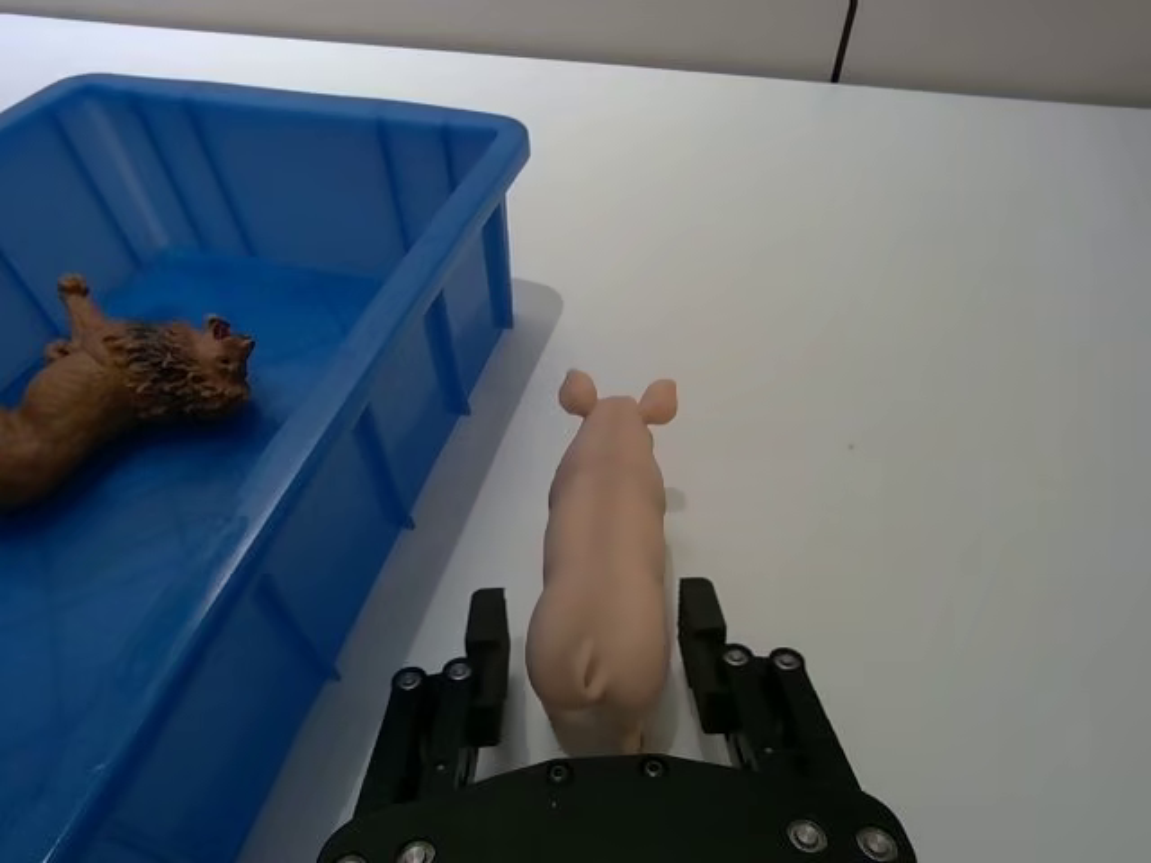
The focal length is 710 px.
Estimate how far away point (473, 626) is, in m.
0.160
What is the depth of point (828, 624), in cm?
19.2
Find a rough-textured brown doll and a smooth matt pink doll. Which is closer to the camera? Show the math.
Rough-textured brown doll: pixel (107, 387), depth ≈ 21.4 cm
Smooth matt pink doll: pixel (603, 540), depth ≈ 15.8 cm
Compare the depths: 15.8 < 21.4
Closer: smooth matt pink doll
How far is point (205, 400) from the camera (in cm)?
22.1
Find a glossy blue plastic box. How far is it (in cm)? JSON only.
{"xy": [387, 450], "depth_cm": 18.5}
